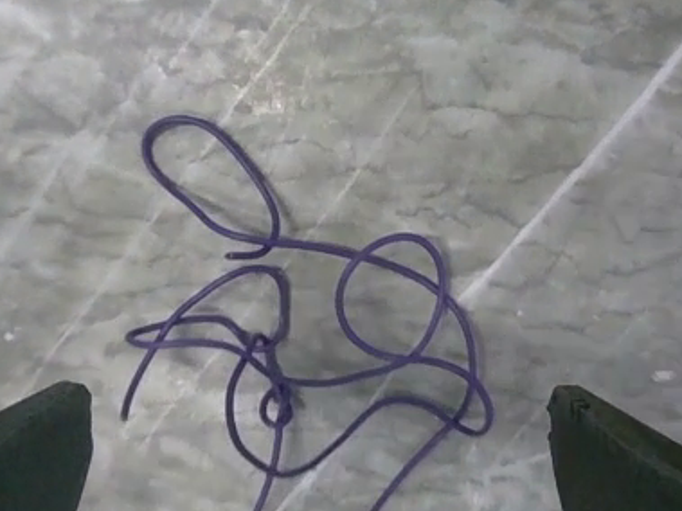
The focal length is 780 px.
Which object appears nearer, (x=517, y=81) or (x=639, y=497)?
(x=639, y=497)

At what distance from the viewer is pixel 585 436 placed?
0.122 meters

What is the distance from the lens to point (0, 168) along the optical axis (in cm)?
21.0

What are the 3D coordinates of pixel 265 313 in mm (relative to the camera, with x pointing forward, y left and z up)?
(203, 20, -15)

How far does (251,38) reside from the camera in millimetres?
195

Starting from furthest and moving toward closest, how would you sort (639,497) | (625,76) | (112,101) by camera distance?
(112,101), (625,76), (639,497)

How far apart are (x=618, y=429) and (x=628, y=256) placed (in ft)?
0.266

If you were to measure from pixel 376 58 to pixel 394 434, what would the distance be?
0.094m

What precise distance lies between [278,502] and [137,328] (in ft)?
0.199

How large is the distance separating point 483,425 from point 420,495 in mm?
26

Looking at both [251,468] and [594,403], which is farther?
[251,468]

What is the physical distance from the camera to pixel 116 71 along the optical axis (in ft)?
0.661

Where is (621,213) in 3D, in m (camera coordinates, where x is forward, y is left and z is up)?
(0.185, -0.066, 0.010)

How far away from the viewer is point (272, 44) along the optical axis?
0.636 feet

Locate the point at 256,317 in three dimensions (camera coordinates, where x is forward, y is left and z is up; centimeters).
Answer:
(20.3, 2.2, -1.6)

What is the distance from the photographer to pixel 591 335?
19.0 centimetres

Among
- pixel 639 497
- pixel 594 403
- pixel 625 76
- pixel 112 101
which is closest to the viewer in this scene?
pixel 639 497

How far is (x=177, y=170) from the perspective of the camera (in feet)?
0.663

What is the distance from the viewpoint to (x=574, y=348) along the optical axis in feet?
0.625

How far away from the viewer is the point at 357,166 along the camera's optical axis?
0.194m

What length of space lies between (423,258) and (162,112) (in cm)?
7.6
